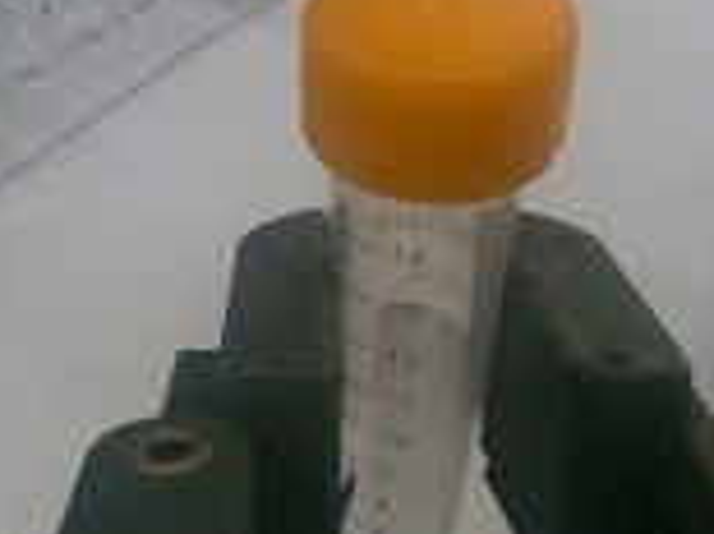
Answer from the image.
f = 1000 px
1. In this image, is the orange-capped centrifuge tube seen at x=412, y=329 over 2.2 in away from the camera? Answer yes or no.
yes
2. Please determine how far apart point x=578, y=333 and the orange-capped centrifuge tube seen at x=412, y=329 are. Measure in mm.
about 13 mm
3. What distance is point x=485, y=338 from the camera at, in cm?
about 8.4 cm
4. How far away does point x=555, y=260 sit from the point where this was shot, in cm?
about 9.0 cm
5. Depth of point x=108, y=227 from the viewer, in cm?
about 28.3 cm
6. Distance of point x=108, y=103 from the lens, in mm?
about 319 mm
